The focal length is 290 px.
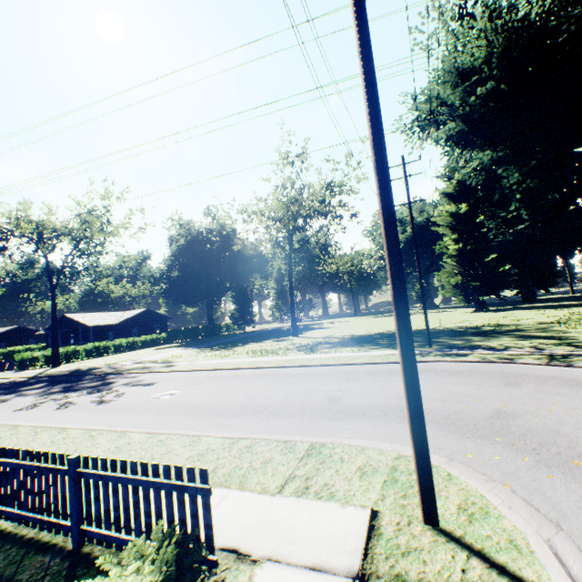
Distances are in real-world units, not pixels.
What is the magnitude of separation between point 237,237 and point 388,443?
187 ft

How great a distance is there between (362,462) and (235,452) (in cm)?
281

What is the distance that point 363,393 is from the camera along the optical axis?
33.0 ft

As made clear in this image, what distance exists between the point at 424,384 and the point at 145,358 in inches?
1106

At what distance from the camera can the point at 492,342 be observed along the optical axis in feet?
55.7

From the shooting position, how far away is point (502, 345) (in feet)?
50.2

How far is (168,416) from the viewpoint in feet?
32.9

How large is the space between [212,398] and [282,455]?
6.25 metres

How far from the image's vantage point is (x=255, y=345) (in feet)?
102

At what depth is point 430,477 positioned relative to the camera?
3.81 metres

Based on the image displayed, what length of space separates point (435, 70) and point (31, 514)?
132 ft

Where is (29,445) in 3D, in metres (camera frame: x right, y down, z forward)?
(-7.56, 4.46, 8.41)

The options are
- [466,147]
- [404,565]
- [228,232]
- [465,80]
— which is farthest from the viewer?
[228,232]

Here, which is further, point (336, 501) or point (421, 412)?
point (336, 501)

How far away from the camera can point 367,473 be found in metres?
5.12

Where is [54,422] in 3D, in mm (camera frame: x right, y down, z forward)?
(-8827, 4897, 10844)

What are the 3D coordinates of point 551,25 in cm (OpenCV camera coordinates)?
(2220, -2259, 2480)

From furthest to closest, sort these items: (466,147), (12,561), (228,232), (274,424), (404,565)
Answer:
(228,232), (466,147), (274,424), (12,561), (404,565)

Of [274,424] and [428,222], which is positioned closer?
[274,424]

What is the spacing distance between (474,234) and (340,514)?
5191cm

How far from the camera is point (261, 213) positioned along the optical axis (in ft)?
131

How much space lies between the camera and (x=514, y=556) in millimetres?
3221

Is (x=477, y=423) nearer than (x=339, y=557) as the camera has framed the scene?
No
